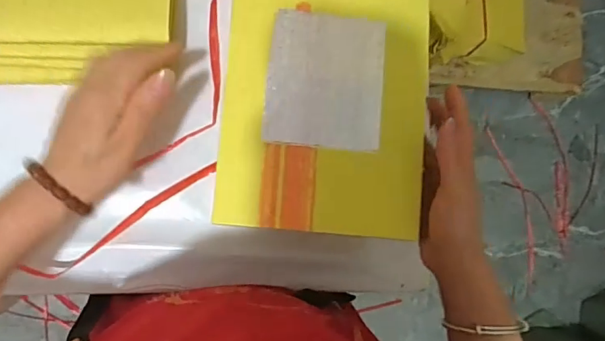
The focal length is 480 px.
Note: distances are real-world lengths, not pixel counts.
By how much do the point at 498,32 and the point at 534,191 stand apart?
0.542 metres

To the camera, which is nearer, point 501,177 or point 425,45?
point 425,45

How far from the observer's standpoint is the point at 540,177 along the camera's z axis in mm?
1541

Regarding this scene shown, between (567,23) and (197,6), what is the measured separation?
4.395ft

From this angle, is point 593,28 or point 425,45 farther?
point 593,28

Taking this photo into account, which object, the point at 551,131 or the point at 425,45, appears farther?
the point at 551,131

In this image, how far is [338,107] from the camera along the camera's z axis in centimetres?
38.0

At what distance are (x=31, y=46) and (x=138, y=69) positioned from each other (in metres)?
0.138

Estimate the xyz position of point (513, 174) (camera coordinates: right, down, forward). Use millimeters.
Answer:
(650, 13, 1538)

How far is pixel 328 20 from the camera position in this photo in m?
0.383

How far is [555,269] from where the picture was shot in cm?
156.6

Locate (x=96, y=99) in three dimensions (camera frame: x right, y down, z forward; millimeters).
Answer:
(-135, -46, 308)

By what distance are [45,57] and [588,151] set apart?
1645 millimetres

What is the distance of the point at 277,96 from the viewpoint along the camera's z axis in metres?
0.369

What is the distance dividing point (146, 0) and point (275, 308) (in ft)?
0.891

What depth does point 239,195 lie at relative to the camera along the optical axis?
357 mm

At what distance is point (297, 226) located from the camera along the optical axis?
0.361m

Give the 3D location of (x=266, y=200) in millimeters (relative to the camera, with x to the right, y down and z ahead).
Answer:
(-27, 22, 359)

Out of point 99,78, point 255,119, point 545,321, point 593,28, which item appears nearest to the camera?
point 99,78

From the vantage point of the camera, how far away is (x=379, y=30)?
0.387m

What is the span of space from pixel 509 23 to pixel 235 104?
1109 millimetres

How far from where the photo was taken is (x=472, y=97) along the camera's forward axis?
1.496 meters

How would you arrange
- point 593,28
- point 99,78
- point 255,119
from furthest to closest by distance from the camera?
point 593,28
point 255,119
point 99,78
